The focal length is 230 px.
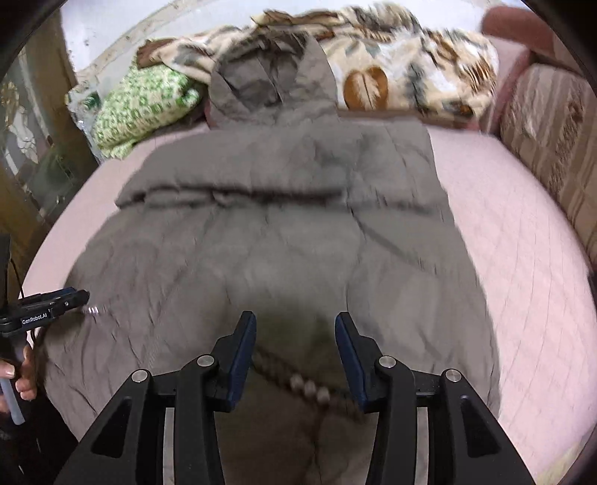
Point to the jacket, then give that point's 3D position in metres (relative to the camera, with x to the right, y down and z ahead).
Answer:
[283,231], at (-0.011, -0.024, 0.214)

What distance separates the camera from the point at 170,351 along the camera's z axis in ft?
0.48

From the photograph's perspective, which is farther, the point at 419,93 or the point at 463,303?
the point at 419,93

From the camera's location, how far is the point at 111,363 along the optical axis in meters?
0.14

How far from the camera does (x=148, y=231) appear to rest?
246 mm

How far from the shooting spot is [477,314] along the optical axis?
0.13 meters

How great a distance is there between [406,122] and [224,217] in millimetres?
291

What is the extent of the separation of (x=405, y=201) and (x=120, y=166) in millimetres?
766

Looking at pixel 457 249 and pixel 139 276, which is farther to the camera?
pixel 139 276

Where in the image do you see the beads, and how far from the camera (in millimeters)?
(309, 388), 126 millimeters

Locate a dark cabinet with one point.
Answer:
(33, 157)

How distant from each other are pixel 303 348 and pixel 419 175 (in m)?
0.21

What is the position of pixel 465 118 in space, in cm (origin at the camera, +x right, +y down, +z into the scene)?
(40.6, -33.0, 35.5)

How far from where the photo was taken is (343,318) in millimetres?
106

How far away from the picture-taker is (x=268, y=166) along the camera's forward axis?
9.15 inches

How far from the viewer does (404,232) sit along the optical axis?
18.8cm

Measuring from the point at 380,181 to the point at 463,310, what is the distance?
147 millimetres

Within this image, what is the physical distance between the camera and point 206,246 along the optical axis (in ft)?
0.72

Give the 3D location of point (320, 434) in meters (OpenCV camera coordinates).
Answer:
(0.015, 0.107, 0.107)

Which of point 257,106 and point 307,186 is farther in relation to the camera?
point 257,106
